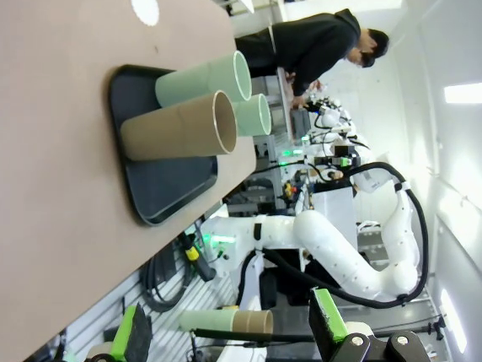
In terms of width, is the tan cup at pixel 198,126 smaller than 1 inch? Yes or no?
No.
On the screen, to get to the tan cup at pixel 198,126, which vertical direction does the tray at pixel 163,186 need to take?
Up.
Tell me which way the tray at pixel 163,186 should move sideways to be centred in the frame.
Right.
